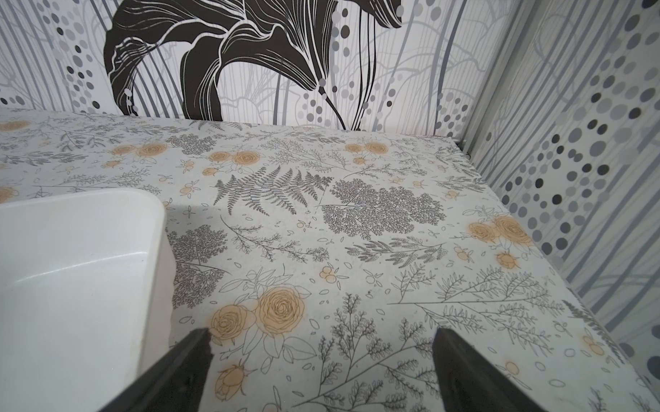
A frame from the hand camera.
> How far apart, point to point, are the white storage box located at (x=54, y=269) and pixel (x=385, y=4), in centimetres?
A string stretched from the white storage box located at (x=54, y=269) to pixel (x=385, y=4) would measure 49.2 centimetres.
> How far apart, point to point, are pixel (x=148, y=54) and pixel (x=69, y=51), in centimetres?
A string stretched from pixel (x=148, y=54) to pixel (x=69, y=51) would measure 13.2 centimetres.
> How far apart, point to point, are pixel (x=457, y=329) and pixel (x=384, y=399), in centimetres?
A string stretched from pixel (x=457, y=329) to pixel (x=384, y=399) would measure 8.1 centimetres.
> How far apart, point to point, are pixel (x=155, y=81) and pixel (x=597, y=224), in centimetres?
A string stretched from pixel (x=155, y=81) to pixel (x=597, y=224) would measure 66.0 centimetres.
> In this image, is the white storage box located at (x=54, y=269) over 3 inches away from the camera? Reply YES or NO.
YES
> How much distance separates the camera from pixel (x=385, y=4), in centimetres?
Pixel (x=385, y=4) sits 36.6 centimetres from the camera.
